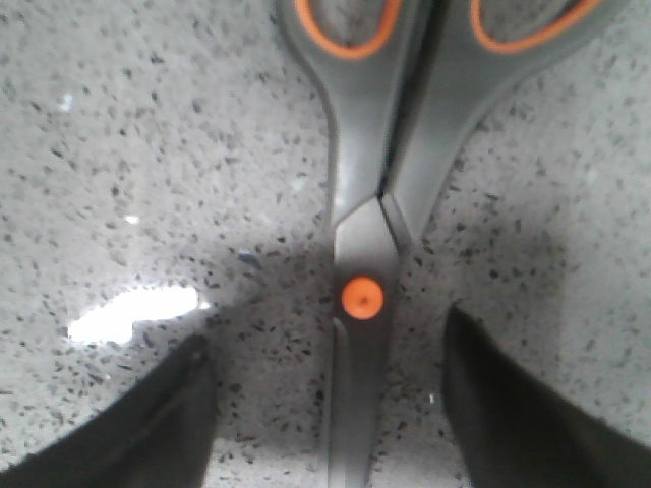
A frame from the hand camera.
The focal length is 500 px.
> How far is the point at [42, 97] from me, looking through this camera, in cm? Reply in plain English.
Roughly 11.9 centimeters from the viewpoint.
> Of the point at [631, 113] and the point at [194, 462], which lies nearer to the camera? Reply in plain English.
The point at [194, 462], it seems.
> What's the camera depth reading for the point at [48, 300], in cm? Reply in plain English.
Maybe 12.4 centimeters.
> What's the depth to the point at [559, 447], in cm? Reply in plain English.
Estimated at 6.9 centimeters.
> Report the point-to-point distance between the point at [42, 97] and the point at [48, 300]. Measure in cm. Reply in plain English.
4.9 centimeters
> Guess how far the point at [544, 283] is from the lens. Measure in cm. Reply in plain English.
Somewhere near 12.4 centimeters.
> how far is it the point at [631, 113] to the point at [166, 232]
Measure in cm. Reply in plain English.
About 11.5 centimeters apart.
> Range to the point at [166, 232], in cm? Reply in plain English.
Close to 12.2 centimeters.
